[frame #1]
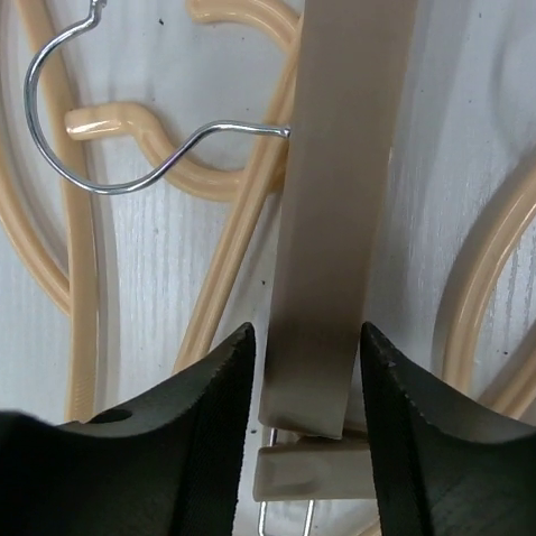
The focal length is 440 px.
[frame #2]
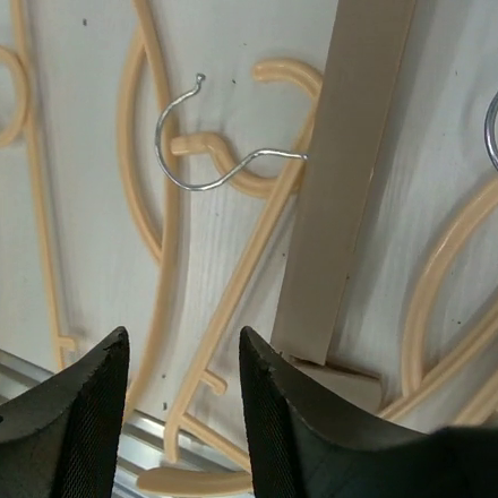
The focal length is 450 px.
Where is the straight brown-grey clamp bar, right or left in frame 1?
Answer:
Right.
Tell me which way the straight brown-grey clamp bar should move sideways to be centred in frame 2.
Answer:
Left.
